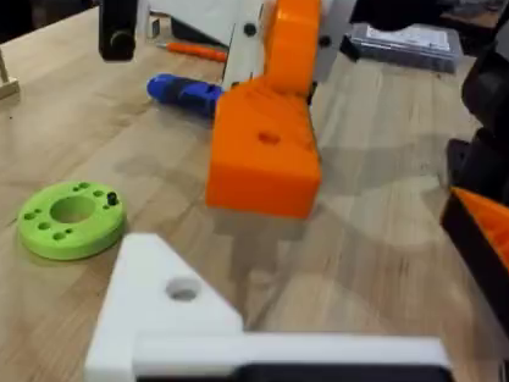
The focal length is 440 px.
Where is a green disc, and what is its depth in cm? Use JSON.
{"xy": [71, 216], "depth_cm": 40.3}
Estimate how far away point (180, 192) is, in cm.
45.4
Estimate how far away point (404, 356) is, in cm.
10.2
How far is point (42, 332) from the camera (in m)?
0.31
